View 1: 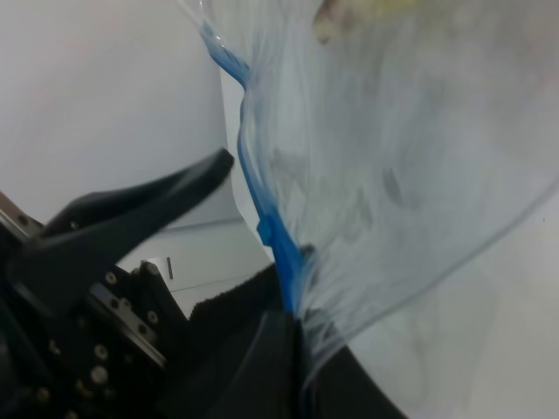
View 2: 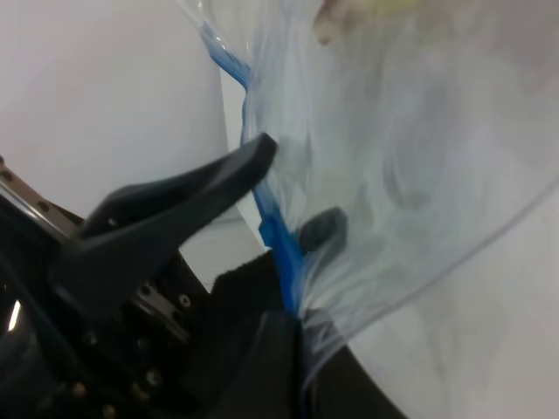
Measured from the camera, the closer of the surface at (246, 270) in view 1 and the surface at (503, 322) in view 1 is the surface at (503, 322) in view 1.
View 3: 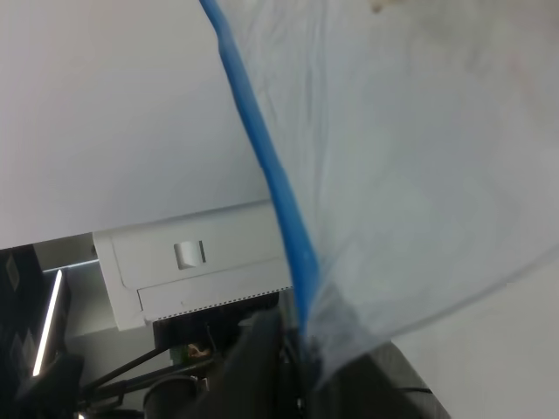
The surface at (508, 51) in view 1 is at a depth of 21.0 centimetres.
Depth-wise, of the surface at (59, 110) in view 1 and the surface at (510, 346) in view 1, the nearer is the surface at (510, 346) in view 1.
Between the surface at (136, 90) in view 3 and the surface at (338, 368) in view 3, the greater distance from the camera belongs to the surface at (136, 90) in view 3.
